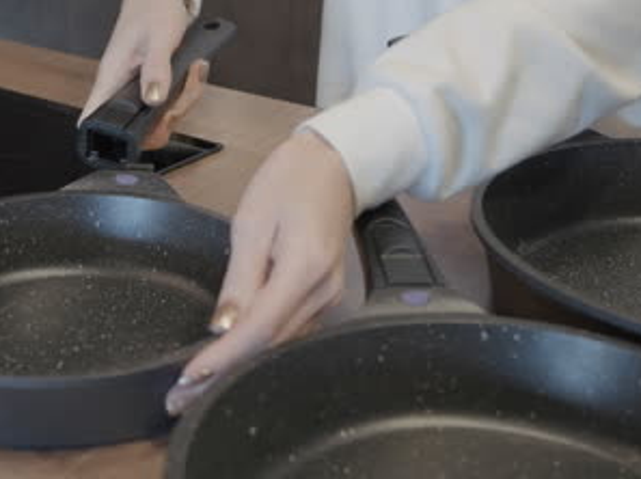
As far as I can tell, the black pan handle seen at (x=132, y=113) is 127.2 centimeters from the camera.
The frying pan seen at (x=55, y=296) is at a depth of 114.1 centimeters.
Comparing the spot at pixel (x=52, y=400) with the spot at pixel (x=199, y=290), the object at greater depth is the spot at pixel (x=199, y=290).
The camera sees the spot at pixel (x=113, y=121) at a depth of 123.9 centimeters.
The segment joining the frying pan seen at (x=55, y=296) and the black pan handle seen at (x=132, y=113) has a length of 19.5 centimeters.
Between the spot at pixel (x=52, y=400) and the spot at pixel (x=491, y=42), the distance is 41.2 centimeters.
The spot at pixel (x=491, y=42) appears at a camera distance of 113.4 centimeters.
